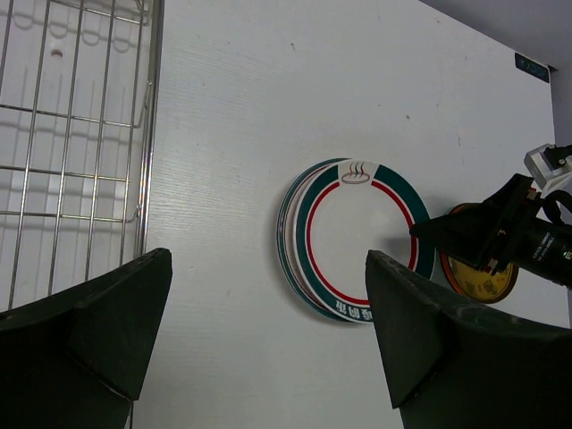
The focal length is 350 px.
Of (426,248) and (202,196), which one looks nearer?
(202,196)

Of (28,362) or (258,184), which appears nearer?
(28,362)

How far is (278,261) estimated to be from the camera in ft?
1.356

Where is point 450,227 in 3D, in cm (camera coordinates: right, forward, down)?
(18.5, 37.7, 1.0)

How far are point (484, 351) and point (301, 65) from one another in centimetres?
46.1

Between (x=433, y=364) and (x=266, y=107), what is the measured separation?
15.54 inches

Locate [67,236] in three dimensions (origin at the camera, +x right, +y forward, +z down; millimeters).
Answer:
(-194, 318, 17)

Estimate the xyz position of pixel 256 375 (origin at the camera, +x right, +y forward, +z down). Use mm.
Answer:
(-26, 384, 173)

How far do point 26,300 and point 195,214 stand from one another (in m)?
0.169

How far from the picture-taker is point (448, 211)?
54.0cm

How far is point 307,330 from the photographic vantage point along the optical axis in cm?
41.7

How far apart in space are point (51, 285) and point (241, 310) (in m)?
0.184

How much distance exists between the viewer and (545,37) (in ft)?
2.174

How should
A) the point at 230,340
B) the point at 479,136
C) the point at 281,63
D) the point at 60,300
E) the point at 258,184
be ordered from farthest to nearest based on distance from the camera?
the point at 479,136
the point at 281,63
the point at 258,184
the point at 230,340
the point at 60,300

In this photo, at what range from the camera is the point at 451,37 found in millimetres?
601

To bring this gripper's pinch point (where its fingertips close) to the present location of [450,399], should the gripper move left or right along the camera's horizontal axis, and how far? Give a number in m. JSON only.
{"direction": "right", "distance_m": 0.042}

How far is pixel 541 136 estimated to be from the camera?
67.3cm

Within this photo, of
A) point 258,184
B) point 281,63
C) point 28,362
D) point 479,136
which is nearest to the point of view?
point 28,362

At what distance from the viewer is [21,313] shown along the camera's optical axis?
0.079 meters

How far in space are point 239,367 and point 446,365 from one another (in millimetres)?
338

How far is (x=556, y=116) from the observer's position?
72.5cm

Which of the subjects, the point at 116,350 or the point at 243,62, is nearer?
the point at 116,350

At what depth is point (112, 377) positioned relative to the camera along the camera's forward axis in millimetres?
99

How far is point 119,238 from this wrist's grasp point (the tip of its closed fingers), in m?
0.243

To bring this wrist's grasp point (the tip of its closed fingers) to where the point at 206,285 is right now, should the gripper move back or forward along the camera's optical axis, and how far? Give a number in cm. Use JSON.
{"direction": "forward", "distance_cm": 22.6}

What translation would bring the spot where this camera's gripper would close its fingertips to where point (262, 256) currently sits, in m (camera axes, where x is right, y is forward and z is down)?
(-0.014, 0.256, 0.028)

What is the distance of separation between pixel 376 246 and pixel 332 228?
0.071 m
